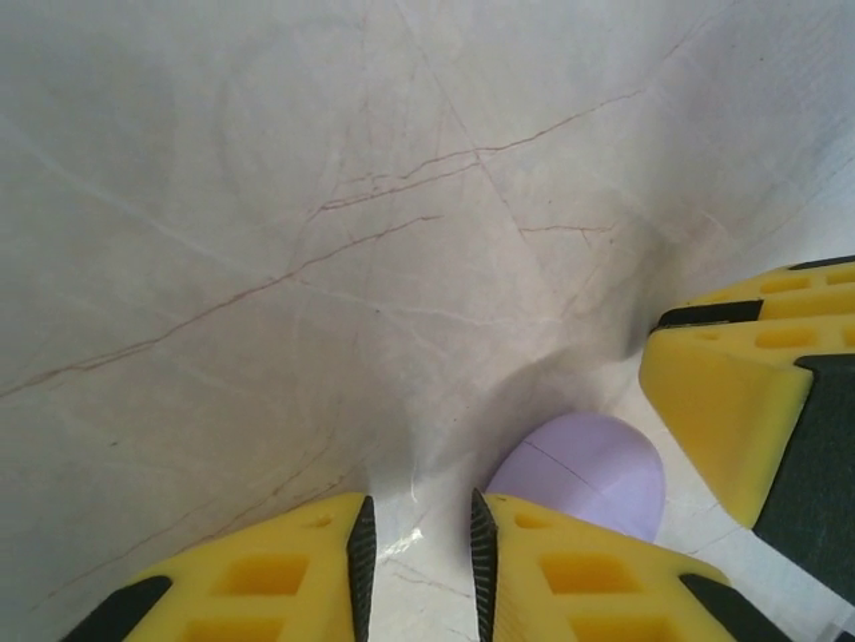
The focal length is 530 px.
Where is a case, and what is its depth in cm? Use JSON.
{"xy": [588, 468], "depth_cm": 9.8}
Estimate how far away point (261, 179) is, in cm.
6.9
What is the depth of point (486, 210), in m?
0.091
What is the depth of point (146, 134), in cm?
6.0
